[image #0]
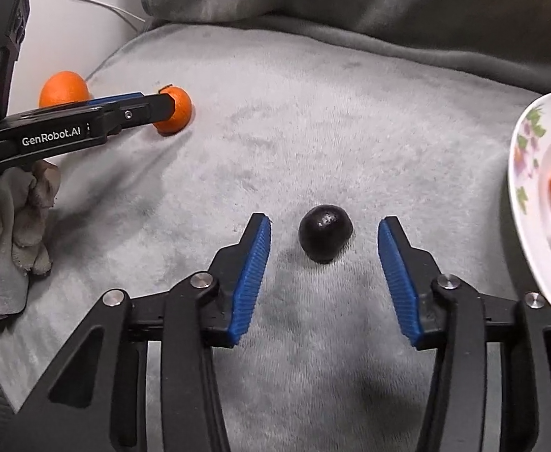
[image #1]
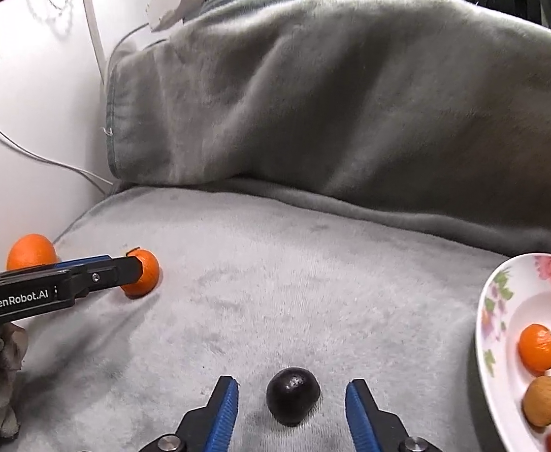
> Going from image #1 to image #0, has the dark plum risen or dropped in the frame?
Risen.
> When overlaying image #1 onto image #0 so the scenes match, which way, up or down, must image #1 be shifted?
Up.
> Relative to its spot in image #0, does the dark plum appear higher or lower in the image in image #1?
Lower.
